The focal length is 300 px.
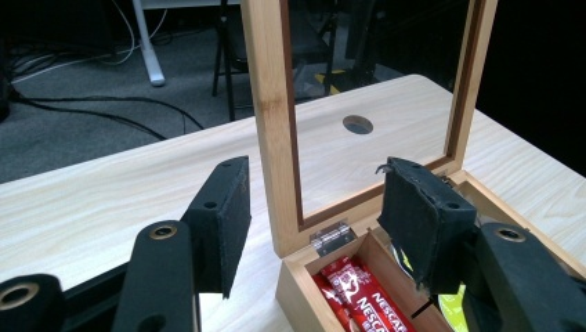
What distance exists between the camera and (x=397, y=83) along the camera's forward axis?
9.55 inches

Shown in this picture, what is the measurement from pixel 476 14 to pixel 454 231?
0.829 feet

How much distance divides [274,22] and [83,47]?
1.764m

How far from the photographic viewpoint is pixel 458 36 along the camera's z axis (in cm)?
26.1

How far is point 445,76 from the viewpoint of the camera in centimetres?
27.1

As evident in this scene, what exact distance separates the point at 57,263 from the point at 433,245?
33.5 centimetres

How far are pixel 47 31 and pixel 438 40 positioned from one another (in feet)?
6.050

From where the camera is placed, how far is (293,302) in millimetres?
238

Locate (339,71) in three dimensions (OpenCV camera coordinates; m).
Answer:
(0.031, -0.065, 0.204)

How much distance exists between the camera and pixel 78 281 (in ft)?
0.885

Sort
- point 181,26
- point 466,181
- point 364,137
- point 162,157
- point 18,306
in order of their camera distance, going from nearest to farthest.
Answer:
point 18,306 → point 364,137 → point 466,181 → point 162,157 → point 181,26

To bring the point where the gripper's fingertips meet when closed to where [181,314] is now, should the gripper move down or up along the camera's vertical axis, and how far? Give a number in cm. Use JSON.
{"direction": "down", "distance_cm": 1.6}

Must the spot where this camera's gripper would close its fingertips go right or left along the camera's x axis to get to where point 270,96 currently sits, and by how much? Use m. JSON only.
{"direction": "left", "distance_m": 0.023}

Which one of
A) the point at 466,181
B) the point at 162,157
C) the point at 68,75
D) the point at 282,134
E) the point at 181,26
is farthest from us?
the point at 181,26

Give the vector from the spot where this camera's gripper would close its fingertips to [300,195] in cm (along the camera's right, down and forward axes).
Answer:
(-0.4, 1.4, 10.5)

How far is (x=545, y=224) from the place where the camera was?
383 millimetres

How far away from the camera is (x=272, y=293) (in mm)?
283

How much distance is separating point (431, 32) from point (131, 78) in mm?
1699

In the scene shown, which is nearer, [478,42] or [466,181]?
[478,42]

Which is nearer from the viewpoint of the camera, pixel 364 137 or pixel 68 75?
pixel 364 137

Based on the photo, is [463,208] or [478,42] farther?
[478,42]

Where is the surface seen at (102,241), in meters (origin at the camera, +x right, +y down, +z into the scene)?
(-0.191, 0.075, 0.299)

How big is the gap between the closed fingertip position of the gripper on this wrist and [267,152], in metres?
0.084

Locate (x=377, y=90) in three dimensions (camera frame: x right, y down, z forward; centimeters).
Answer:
(6.6, -5.9, 23.3)

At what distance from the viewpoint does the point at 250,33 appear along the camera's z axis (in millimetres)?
161

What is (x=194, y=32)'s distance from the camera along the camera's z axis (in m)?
2.064

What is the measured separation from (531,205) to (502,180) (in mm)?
48
